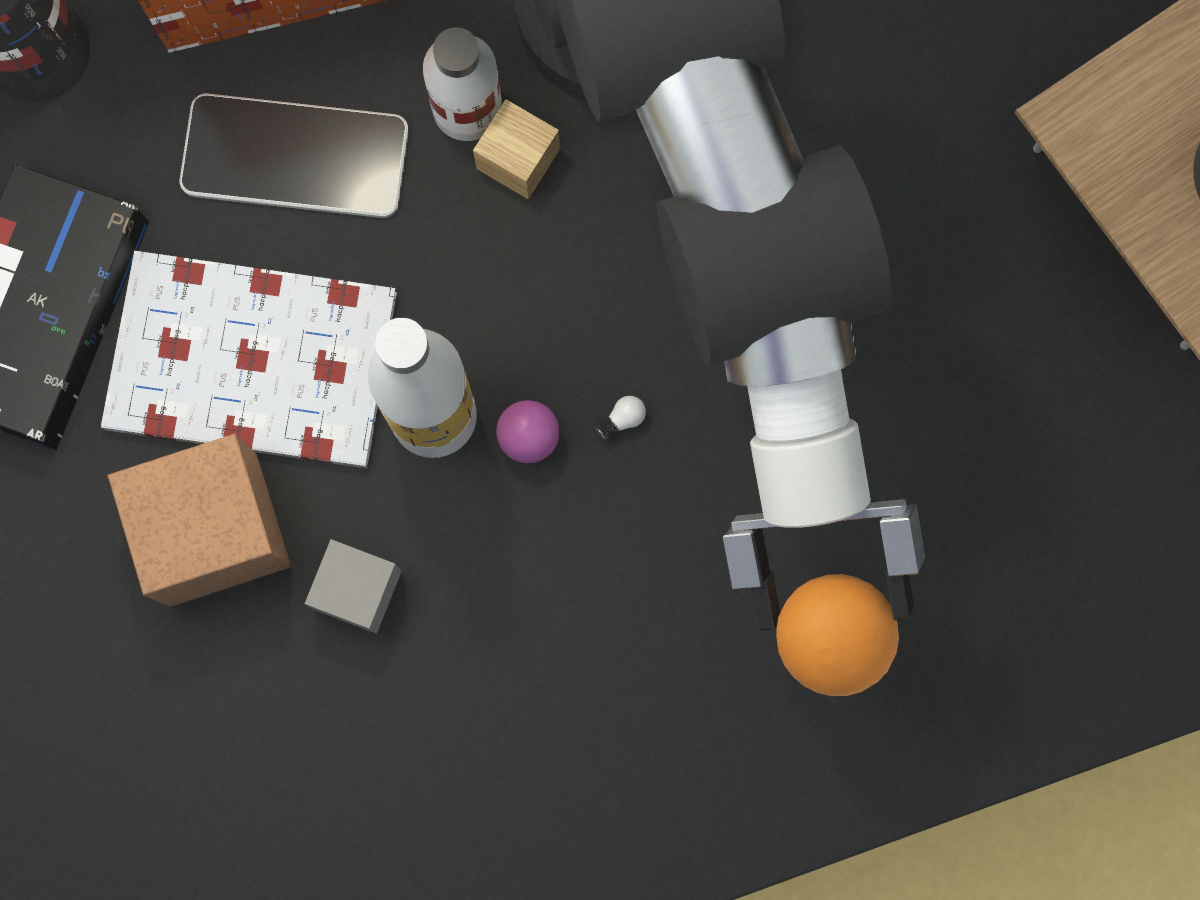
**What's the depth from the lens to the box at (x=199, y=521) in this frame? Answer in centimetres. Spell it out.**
one hundred thirty-two centimetres

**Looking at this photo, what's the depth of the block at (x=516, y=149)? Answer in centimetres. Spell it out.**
one hundred forty-one centimetres

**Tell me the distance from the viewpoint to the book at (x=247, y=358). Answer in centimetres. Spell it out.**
one hundred forty-one centimetres

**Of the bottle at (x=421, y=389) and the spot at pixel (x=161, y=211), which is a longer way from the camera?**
the spot at pixel (x=161, y=211)

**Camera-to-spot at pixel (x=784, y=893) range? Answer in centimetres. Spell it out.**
two hundred four centimetres

